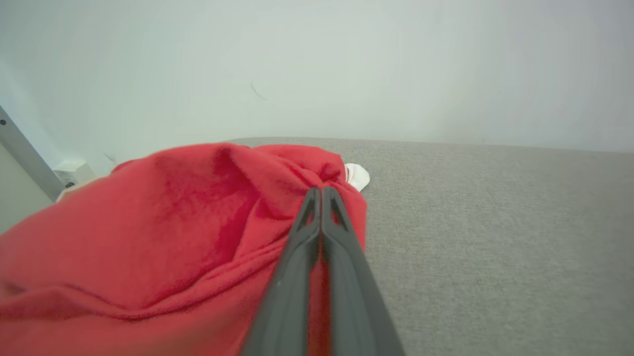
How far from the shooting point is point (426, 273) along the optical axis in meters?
0.141

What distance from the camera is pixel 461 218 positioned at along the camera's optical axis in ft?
0.561

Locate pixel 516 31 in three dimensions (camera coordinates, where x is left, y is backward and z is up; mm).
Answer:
(-280, -315, 222)

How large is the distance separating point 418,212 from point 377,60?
11.50 inches

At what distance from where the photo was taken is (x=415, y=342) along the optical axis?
115 mm

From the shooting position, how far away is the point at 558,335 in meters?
0.109

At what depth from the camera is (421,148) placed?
0.859ft

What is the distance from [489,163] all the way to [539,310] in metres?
0.148

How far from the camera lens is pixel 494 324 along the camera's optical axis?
0.117 meters

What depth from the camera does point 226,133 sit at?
49.4 cm

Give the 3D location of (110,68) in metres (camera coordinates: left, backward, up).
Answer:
(0.397, -0.441, 0.234)

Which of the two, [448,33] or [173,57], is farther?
[173,57]

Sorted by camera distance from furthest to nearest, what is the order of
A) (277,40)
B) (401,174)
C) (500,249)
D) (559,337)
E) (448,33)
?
(277,40) > (448,33) > (401,174) > (500,249) > (559,337)

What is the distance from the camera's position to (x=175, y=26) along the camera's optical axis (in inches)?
14.91

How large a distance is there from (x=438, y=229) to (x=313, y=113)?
1.096 ft

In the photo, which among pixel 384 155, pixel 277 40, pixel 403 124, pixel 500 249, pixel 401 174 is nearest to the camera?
pixel 500 249

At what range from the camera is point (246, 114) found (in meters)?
0.462

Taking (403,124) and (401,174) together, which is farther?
(403,124)

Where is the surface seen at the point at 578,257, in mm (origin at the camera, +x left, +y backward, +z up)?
(-163, -138, -42)

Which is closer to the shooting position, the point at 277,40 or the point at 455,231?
the point at 455,231

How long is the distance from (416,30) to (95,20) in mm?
531

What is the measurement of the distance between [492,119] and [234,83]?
45.2 centimetres

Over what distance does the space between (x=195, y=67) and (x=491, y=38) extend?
0.472 m
